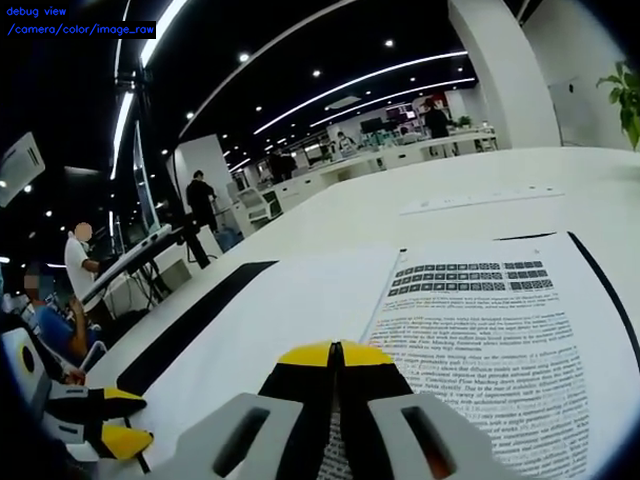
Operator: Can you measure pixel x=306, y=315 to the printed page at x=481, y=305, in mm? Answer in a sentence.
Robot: The distance of pixel x=306, y=315 from the printed page at x=481, y=305 is about 134 mm.
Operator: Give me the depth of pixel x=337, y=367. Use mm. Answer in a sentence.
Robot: The camera sees pixel x=337, y=367 at a depth of 92 mm.
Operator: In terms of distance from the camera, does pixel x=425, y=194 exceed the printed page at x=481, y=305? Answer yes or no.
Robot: Yes
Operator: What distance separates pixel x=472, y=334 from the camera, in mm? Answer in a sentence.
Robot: The camera is separated from pixel x=472, y=334 by 94 mm.
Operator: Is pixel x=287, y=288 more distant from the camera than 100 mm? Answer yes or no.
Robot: Yes
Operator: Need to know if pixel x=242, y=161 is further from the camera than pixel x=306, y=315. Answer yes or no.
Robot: Yes
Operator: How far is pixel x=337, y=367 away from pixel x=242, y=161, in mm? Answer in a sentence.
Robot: The real-world distance between pixel x=337, y=367 and pixel x=242, y=161 is approximately 6172 mm.
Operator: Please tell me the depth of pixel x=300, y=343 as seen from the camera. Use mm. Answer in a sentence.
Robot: Pixel x=300, y=343 sits 148 mm from the camera.
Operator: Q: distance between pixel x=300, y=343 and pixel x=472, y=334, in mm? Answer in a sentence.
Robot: Pixel x=300, y=343 and pixel x=472, y=334 sit about 115 mm from each other.
